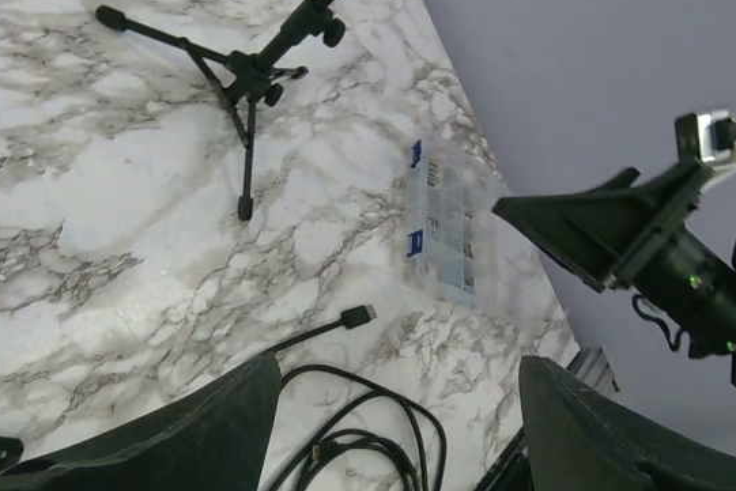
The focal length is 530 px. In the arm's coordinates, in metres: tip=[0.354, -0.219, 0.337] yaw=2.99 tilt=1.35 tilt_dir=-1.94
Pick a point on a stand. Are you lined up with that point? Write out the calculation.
Stand: at (256, 78)
Where the gripper would land if it went straight down: (92, 457)
Gap right in the image ~ 0.041 m
Gap up in the image ~ 0.307 m
Image right, in the arm's axes = (cos(yaw), sin(yaw)) = (cos(2.99), sin(2.99)) = (-0.989, 0.151)
Image up, in the arm's axes = (-sin(yaw), cos(yaw)) = (-0.151, -0.989)
Move = gap right * image right + gap up * image up = 0.041 * (-0.989, 0.151) + 0.307 * (-0.151, -0.989) = (-0.087, -0.297) m
Goal = tip + move = (0.354, -0.219) + (-0.087, -0.297) = (0.267, -0.516) m
Distance to move = sqrt((-0.087)**2 + (-0.297)**2) = 0.309 m
Lined up (within 0.02 m)? 0.309 >= 0.02, so no
